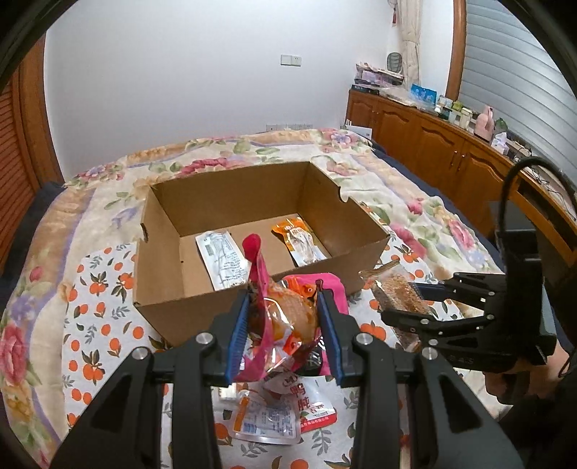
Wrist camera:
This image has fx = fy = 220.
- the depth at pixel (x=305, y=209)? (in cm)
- about 45.9 cm
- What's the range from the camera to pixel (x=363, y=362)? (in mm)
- about 67 mm
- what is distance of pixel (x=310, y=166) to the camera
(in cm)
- about 41.6 cm
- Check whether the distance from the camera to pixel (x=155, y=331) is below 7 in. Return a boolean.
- false
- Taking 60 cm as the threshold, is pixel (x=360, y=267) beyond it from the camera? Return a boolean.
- false
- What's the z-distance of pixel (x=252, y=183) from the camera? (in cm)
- about 40.3 cm
